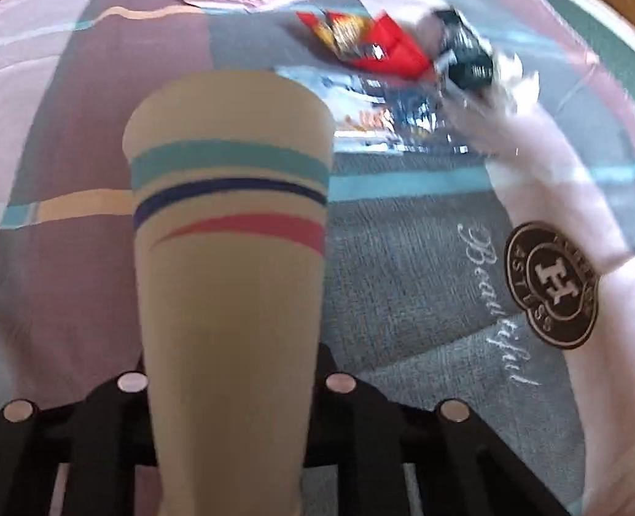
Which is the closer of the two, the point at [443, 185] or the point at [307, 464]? the point at [307, 464]
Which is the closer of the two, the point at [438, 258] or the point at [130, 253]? the point at [130, 253]
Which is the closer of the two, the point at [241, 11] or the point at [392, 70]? the point at [392, 70]
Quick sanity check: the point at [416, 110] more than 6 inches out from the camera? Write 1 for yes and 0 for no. 1
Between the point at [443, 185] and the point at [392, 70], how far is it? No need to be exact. around 3 inches
